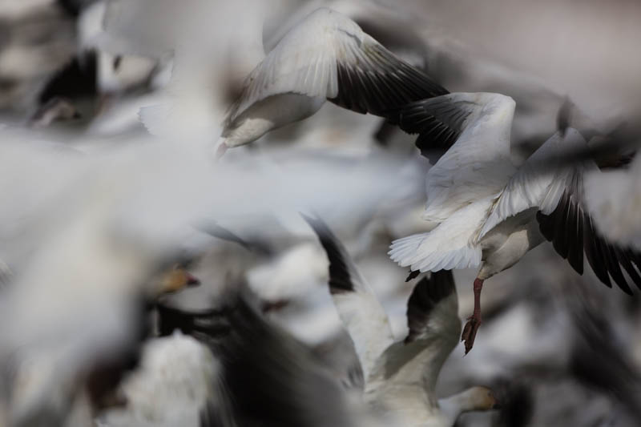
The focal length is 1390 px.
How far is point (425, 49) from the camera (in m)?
3.919
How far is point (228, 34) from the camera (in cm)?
397.6
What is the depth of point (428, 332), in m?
3.865
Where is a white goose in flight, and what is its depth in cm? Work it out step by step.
Position in the image: (322, 78)
Opposite edges: (229, 109), (418, 69)
Size in pixels = √((418 − 229)² + (109 − 69)²) = 193 px
Physical size ≈ 52.0 cm
Distance from the camera = focal length × physical size ÷ size in pixels = 1390 × 52.0 ÷ 193 = 374.5 cm
